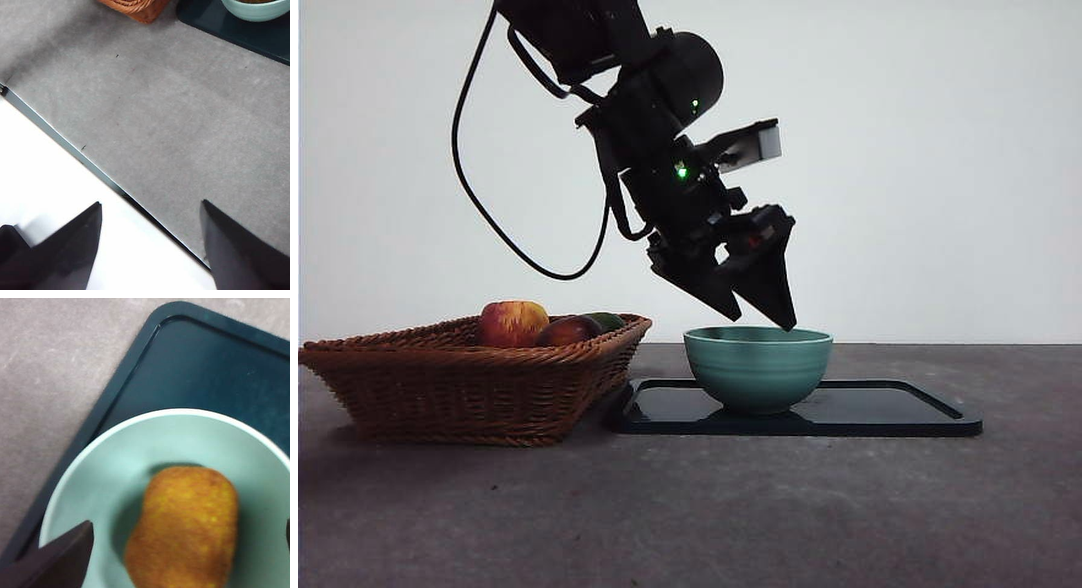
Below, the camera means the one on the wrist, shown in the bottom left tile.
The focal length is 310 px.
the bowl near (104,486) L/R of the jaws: left
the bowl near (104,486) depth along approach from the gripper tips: 5 cm
